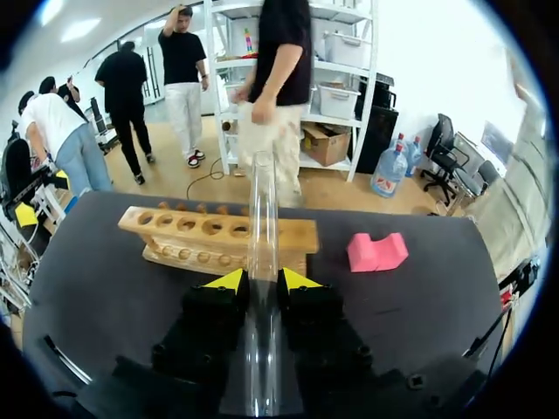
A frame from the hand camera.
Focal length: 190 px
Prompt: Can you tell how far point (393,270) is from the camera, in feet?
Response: Roughly 0.7 ft.

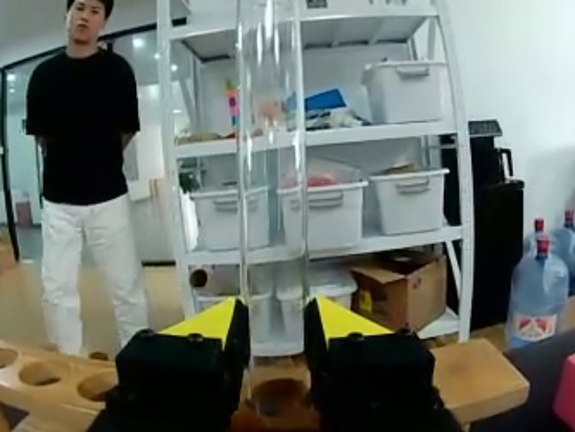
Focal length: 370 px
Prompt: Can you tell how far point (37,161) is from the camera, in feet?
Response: Roughly 11.0 ft.

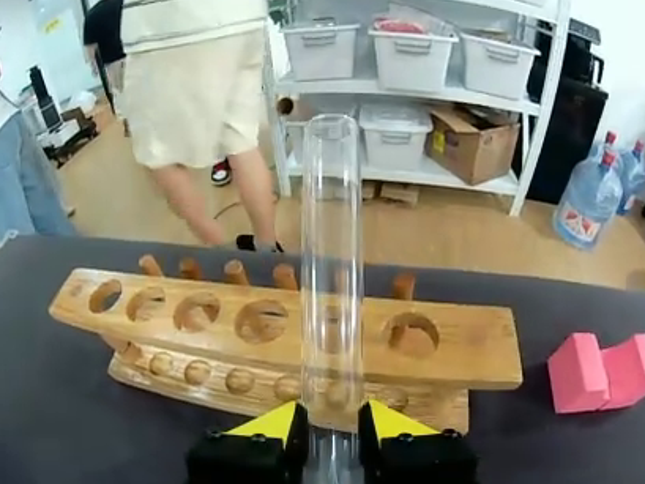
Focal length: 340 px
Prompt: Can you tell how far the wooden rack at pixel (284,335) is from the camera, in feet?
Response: Roughly 0.4 ft.

